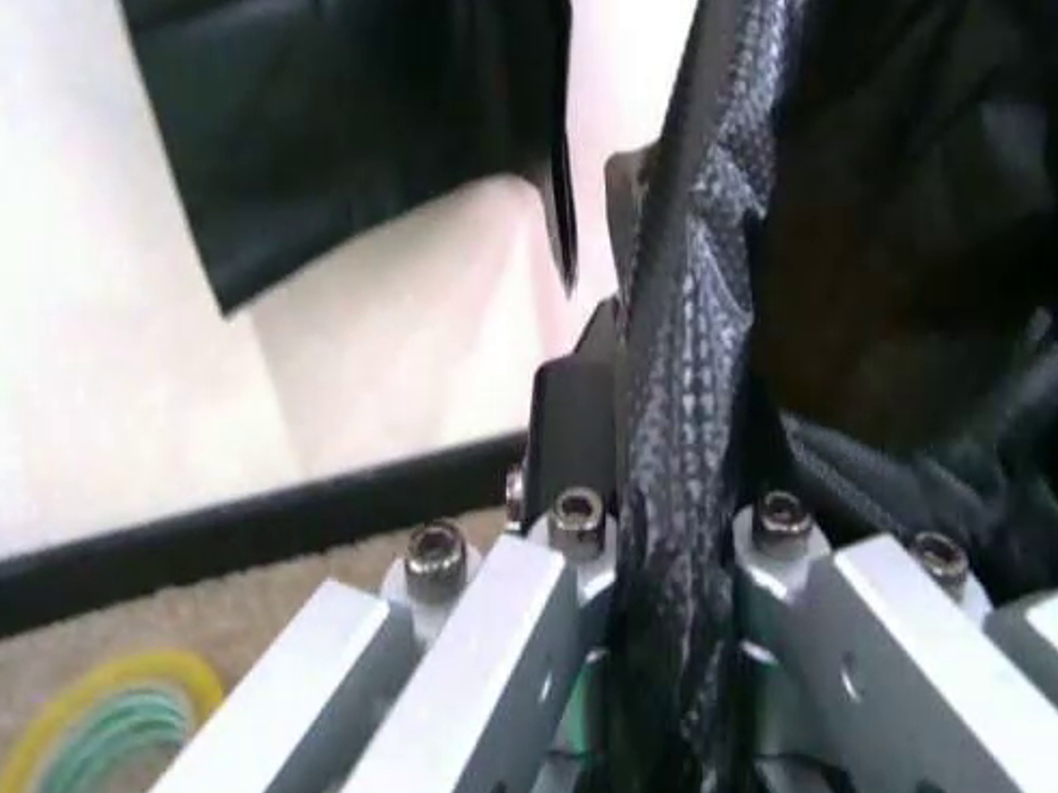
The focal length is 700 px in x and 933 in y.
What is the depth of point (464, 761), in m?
0.061
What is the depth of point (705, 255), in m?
0.092
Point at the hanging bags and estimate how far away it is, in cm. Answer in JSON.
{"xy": [319, 20], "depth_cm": 37.7}
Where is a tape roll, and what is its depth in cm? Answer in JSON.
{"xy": [95, 748], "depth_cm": 42.8}
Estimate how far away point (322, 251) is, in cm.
41.1
